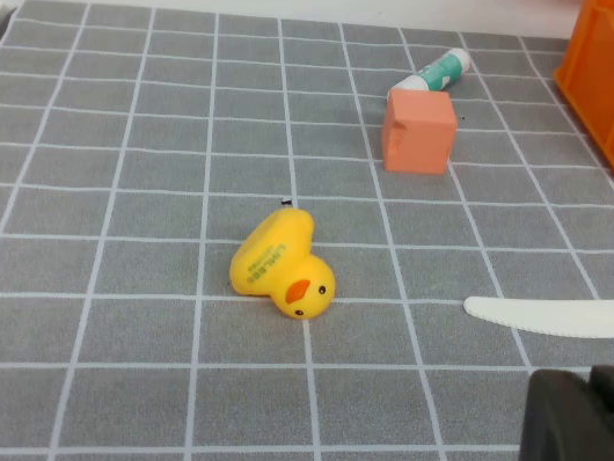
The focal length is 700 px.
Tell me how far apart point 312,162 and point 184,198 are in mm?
86

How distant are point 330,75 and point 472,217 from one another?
0.598 feet

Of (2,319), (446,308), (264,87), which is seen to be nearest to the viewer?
(2,319)

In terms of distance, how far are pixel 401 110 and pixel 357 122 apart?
6.4 cm

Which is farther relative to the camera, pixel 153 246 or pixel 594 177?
pixel 594 177

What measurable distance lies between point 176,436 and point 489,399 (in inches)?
5.30

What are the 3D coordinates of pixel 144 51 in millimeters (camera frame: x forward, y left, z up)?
(530, 122, 134)

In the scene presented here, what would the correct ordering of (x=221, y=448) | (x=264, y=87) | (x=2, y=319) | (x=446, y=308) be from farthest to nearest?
(x=264, y=87) > (x=446, y=308) > (x=2, y=319) > (x=221, y=448)

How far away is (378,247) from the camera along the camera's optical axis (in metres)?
0.38

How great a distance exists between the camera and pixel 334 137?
18.17 inches

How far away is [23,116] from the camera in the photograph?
0.45 meters

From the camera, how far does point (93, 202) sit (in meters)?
0.39

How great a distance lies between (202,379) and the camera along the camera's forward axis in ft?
0.98

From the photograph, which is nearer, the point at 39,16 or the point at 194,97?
the point at 194,97

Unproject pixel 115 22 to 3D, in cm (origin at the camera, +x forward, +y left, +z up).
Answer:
(56.4, 15.2, 16.6)

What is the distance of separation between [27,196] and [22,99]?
108 mm

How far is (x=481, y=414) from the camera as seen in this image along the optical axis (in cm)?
29.9

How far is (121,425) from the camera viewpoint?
0.914ft

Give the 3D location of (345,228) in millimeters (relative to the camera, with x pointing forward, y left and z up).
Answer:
(388, -22, 1)

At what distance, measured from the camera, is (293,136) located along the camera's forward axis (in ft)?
1.50

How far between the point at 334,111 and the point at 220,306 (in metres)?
0.20

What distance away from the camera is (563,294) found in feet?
1.19

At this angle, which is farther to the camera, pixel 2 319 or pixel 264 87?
pixel 264 87
